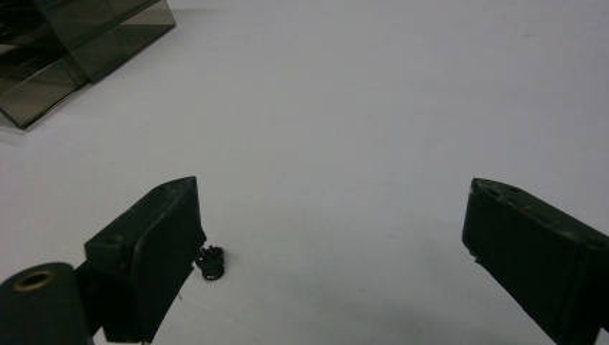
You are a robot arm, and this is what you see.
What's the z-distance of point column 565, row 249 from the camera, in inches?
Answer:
2.5in
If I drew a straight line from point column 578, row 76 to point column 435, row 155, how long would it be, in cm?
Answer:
11.3cm
